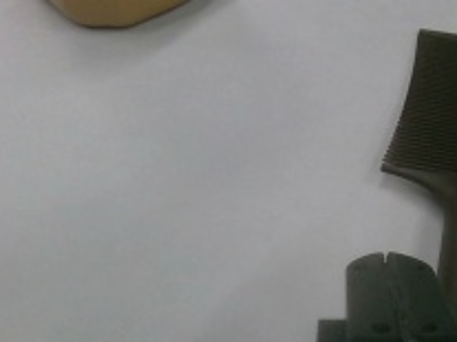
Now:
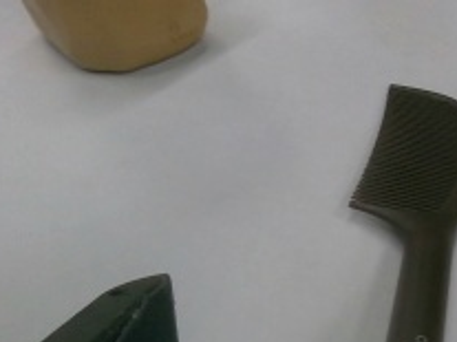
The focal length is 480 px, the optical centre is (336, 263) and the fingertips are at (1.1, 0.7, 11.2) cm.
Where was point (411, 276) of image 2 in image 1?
[455, 247]
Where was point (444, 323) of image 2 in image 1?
out of view
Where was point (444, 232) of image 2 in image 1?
out of view
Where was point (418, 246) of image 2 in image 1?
out of view
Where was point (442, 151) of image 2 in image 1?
out of view
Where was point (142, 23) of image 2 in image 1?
out of view
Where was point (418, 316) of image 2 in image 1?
out of view
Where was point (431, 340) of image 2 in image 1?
out of view
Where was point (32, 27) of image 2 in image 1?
out of view
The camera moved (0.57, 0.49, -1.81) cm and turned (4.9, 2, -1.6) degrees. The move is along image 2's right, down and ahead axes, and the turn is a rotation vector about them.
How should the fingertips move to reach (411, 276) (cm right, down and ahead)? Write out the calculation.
In image 1: (455, 247)
Lens distortion: small
Corrected for the turn = (455, 247) rotated by (-4.9, -2, 1.6) degrees = (437, 291)
Disparity in x = 437 − 411 = 26 px
Pixels from centre = 437 − 336 = 101 px
Depth = (focal length × move right − pixels from centre × move ahead) / disparity = (480 × 0.57 − 101 × (-1.81)) / 26 = (273.6 − (-182.81)) / 26 = 456.41 / 26 = 17.6 cm
Right of the camera = (x − centre x) × depth / focal length = (411 − 336) × 17.6 / 480 = 2.8 cm
Down from the camera = (y − centre y) × depth / focal length = (276 − 263) × 17.6 / 480 = 0.5 cm
Offset = (right, down, depth) − fingertips = (2.8, 0.5, 17.6) − (1.1, 0.7, 11.2) = (1.7, -0.2, 6.4) cm
If I closed now, would that point be between the fingertips? no
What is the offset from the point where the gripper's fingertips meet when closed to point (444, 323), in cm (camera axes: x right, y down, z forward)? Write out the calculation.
In image 1: out of view, so can't triangulate
Estimated depth ≈ 17.0 cm
Right of the camera = (x − centre x) × depth / focal length = (444 − 336) × 17.0 / 480 = 3.8 cm
Down from the camera = (y − centre y) × depth / focal length = (323 − 263) × 17.0 / 480 = 2.1 cm
Offset = (right, down, depth) − fingertips = (3.8, 2.1, 17.0) − (1.1, 0.7, 11.2) = (2.7, 1.4, 5.8) cm
If I closed now, would that point be between the fingertips? no
